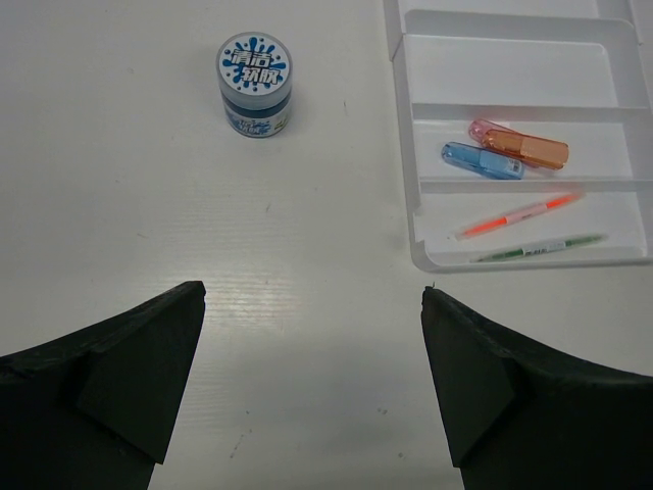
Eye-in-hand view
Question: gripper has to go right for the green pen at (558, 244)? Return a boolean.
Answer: True

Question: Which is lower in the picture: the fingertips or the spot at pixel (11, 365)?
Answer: The spot at pixel (11, 365)

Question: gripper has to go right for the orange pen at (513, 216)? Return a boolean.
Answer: True

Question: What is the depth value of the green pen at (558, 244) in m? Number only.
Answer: 0.404

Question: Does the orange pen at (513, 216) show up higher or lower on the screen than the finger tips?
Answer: Higher

